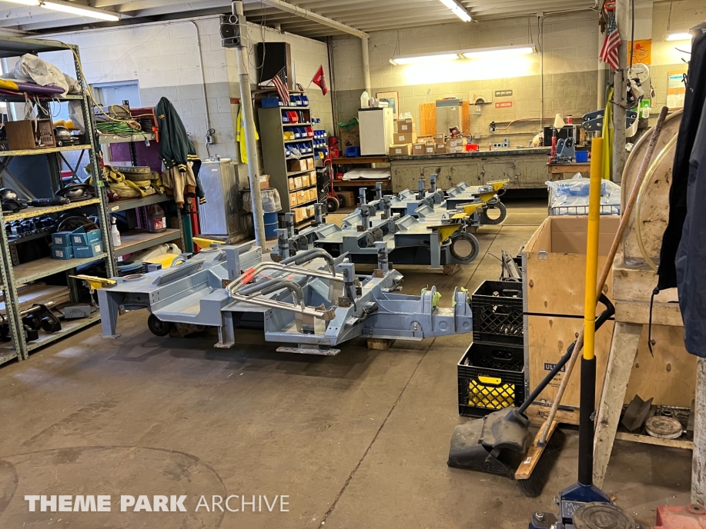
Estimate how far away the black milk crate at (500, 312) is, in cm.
309.6
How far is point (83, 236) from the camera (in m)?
5.14
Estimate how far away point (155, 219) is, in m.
6.66
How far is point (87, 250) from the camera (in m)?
5.16
